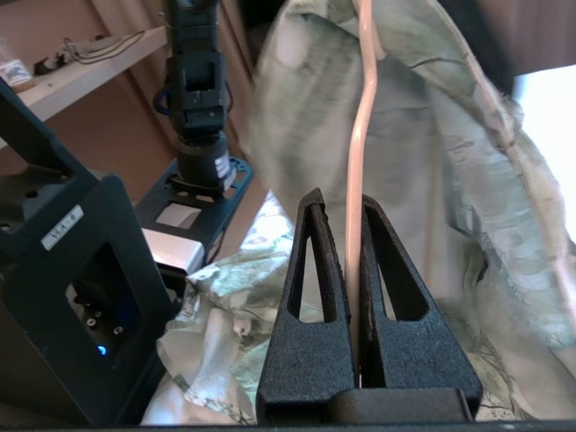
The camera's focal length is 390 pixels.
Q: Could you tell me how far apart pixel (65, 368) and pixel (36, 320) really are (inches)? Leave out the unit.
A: 2.6
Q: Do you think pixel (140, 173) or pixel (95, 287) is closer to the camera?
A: pixel (95, 287)
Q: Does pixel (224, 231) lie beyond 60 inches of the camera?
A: no
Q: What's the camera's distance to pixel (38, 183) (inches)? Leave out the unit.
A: 11.6
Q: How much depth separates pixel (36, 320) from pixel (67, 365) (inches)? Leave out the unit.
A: 1.8
